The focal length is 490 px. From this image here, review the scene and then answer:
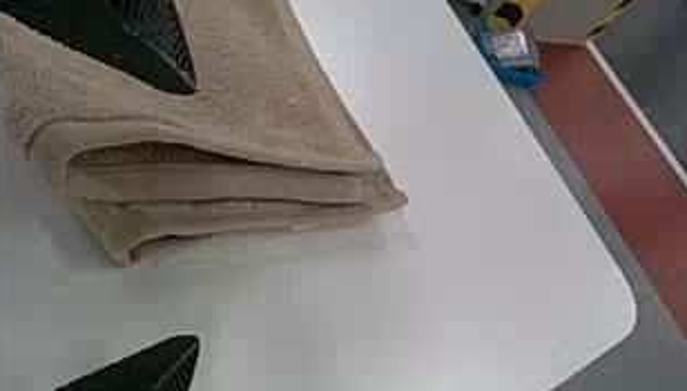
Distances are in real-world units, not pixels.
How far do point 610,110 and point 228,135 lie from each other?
2.620 metres

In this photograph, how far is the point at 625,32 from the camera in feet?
10.280

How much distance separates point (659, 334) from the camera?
5.307ft

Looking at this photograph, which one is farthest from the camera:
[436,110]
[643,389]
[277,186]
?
[643,389]

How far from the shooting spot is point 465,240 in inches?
12.30

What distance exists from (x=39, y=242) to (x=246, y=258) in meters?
0.085

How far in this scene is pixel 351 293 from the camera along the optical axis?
10.09 inches

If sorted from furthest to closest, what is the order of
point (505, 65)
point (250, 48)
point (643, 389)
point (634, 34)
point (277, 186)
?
point (634, 34) > point (505, 65) > point (643, 389) > point (250, 48) > point (277, 186)

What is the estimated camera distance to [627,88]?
264.1 centimetres

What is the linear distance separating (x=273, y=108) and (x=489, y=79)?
0.749 ft

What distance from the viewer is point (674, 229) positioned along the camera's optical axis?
6.722ft

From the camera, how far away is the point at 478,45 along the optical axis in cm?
204.5

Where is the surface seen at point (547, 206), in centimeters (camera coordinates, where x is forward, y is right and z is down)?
(37.0, 16.2, 0.9)

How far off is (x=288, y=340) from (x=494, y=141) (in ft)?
0.790

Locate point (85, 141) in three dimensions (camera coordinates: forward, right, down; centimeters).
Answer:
(21.8, -10.9, -2.3)

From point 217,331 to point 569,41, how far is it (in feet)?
9.193

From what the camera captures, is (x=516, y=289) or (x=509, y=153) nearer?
(x=516, y=289)

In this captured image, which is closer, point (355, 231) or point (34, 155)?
point (34, 155)

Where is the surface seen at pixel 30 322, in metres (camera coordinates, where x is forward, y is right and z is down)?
(0.192, -0.118, 0.048)

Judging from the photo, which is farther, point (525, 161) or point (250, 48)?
point (525, 161)

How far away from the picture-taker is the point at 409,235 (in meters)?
0.294

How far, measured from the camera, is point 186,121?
0.255 m

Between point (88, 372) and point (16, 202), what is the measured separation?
7.9cm
